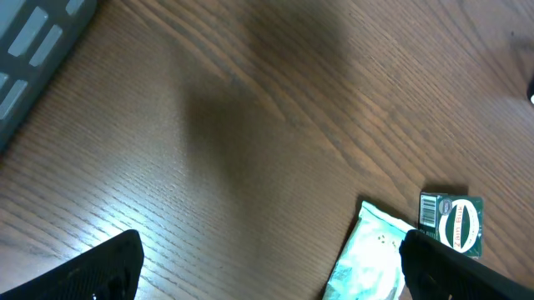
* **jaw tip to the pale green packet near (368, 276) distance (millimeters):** 187
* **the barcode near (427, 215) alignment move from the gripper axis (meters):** right 0.16 and down 0.11
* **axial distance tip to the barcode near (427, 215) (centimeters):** 15
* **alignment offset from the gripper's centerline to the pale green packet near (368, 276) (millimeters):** right 89 and down 134
